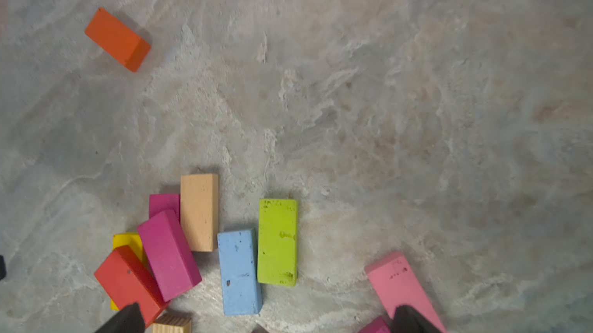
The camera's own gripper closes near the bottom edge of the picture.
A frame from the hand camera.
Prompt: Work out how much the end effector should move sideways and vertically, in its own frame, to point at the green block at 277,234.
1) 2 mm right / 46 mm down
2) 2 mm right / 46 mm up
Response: 1)

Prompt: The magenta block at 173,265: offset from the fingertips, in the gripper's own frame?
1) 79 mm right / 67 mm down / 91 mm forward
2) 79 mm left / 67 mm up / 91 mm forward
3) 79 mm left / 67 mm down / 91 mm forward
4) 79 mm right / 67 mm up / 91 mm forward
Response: 3)

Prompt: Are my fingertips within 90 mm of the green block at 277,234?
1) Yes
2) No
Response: 2)

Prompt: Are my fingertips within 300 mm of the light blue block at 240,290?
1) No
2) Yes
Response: 2)

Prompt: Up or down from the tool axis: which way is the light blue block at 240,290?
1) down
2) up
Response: 1)

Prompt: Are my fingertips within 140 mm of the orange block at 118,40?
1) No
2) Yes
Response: 1)

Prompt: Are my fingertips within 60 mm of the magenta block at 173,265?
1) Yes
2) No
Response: 2)

